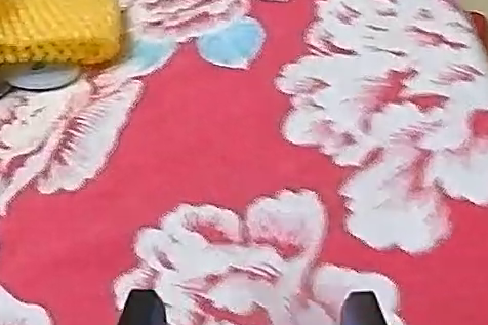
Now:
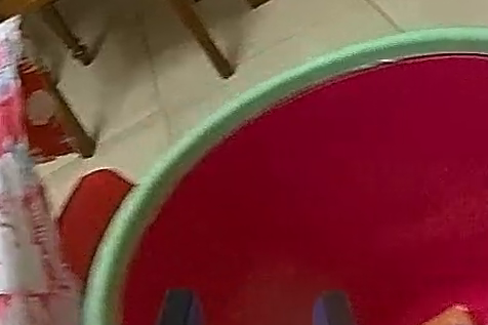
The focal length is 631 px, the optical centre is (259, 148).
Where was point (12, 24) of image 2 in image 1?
out of view
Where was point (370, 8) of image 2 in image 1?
out of view
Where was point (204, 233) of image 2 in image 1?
out of view
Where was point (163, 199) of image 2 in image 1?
out of view
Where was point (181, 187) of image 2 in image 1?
out of view
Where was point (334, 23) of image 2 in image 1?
out of view
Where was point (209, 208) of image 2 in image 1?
out of view
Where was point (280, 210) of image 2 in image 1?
out of view
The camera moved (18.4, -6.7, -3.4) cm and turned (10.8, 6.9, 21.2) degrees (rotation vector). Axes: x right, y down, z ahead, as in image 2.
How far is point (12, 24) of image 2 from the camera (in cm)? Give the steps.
Same point in image 1: out of view, so can't triangulate
Depth ~ 53.2 cm
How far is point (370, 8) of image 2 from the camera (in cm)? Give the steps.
Same point in image 1: out of view, so can't triangulate
Depth ~ 128.6 cm
